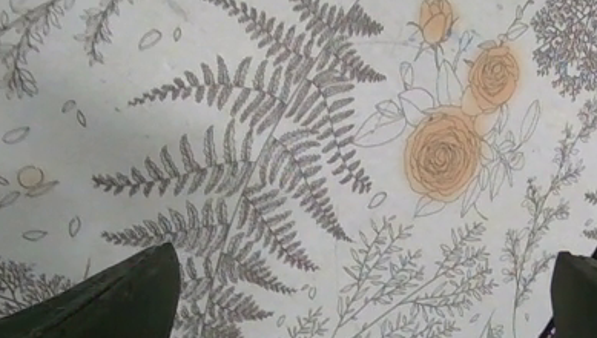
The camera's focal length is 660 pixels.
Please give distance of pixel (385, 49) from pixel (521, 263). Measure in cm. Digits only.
13.0
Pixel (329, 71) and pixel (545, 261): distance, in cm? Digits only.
15.4
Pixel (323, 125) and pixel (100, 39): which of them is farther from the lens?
pixel (323, 125)
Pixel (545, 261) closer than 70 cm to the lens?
yes
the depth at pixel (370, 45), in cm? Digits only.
25.9
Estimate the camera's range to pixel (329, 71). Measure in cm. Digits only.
25.4
